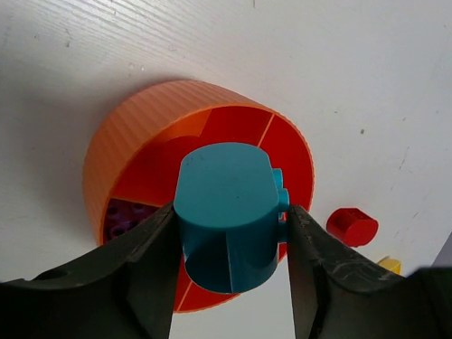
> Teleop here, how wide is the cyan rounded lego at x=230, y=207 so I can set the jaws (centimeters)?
3.8cm or so.
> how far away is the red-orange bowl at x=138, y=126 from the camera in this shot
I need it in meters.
Depth: 0.189m.
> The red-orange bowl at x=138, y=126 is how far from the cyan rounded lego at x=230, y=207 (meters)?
~0.089m
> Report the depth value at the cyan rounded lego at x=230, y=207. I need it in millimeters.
Somewhere near 127mm.
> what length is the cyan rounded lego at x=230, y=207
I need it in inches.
Probably 2.5in.
